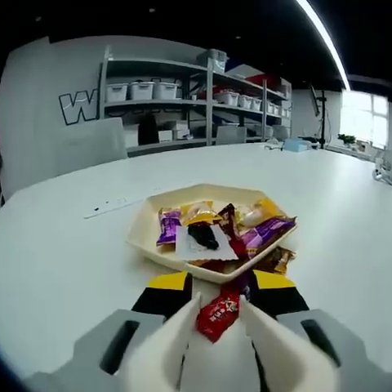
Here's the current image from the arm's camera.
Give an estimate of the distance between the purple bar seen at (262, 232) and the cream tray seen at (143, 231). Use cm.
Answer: 14.3
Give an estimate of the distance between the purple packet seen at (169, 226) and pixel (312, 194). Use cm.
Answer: 32.9
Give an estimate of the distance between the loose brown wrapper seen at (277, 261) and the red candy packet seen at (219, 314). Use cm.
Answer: 8.4
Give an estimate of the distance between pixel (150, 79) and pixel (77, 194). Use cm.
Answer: 246.7
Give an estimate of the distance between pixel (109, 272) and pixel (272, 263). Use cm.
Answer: 17.9
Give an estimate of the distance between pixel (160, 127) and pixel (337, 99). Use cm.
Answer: 520.4
